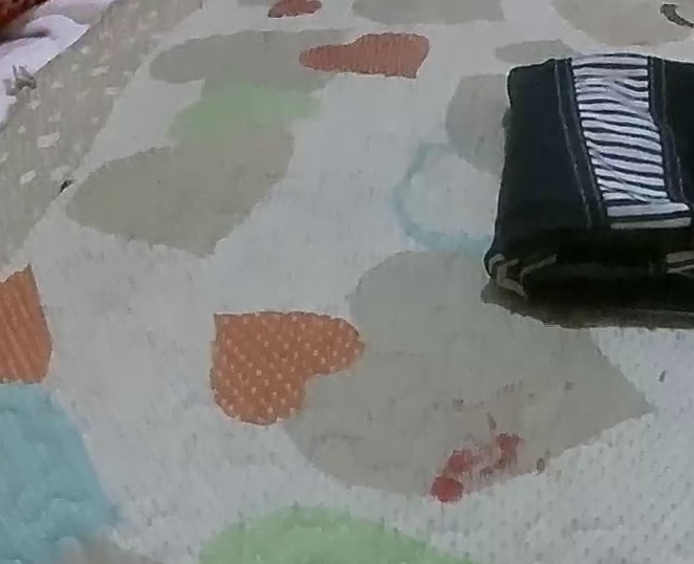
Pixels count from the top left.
### depth from camera for the spot at pixel (12, 361)
No need to be exact. Spell it out.
Twenty-five centimetres

### depth from camera for the spot at pixel (142, 434)
No need to be exact. Spell it out.
Twenty-two centimetres

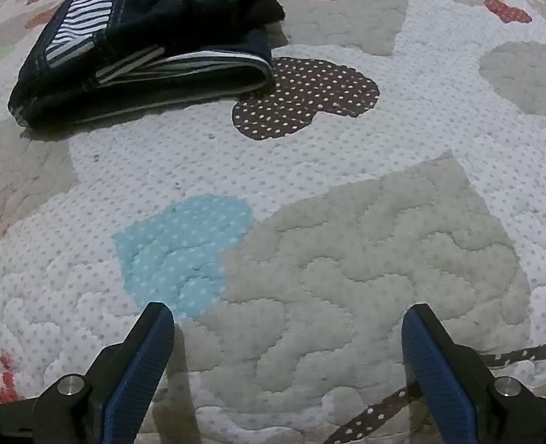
### depth from camera for the spot at pixel (153, 247)
No need to be exact. Spell it out.
Fifteen centimetres

### depth from camera for the spot at pixel (535, 54)
No need to be exact. Spell it out.
Twenty-one centimetres

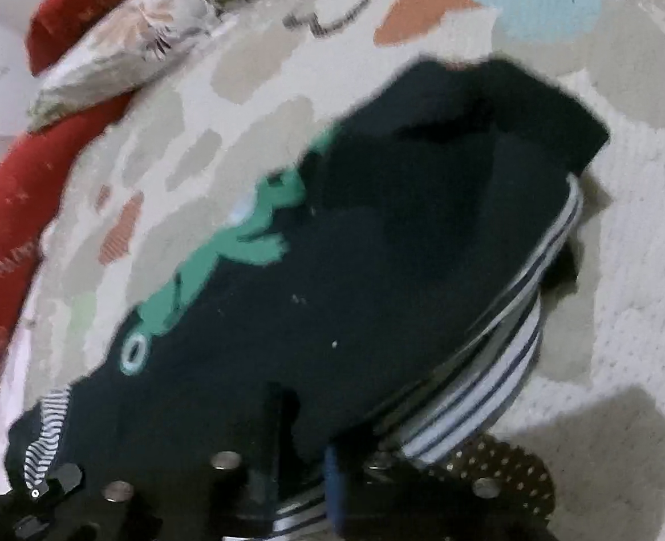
### depth from camera for the spot at pixel (148, 366)
No need to be exact. Spell it out.
Seventeen centimetres

### depth from camera for the spot at pixel (209, 89)
No need to be exact. Spell it out.
Thirty-two centimetres

